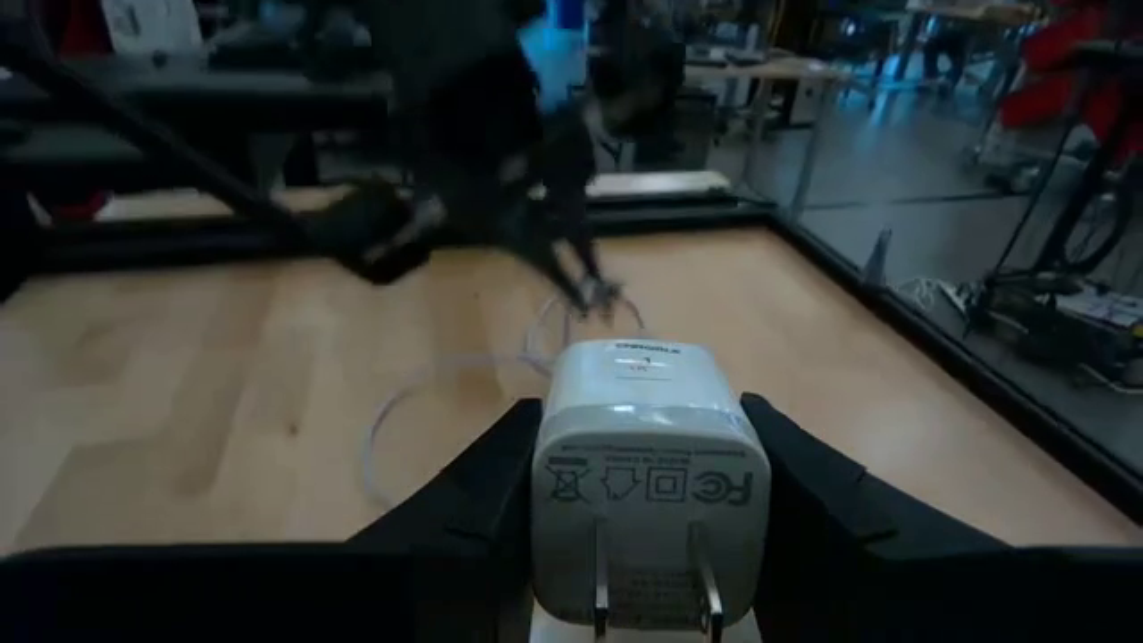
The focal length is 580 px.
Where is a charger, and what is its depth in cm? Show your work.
Pixel: (647, 445)
Opposite edges: (531, 489), (768, 492)
Apparent size = sqrt((768 - 531)^2 + (492 - 489)^2) = 237 px
Actual size ≈ 3.1 cm
Distance from the camera = focal length * actual size / apparent size = 580 * 3.1 / 237 = 7.6 cm
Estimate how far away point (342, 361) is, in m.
0.419
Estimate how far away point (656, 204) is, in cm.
66.1
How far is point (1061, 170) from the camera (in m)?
3.125
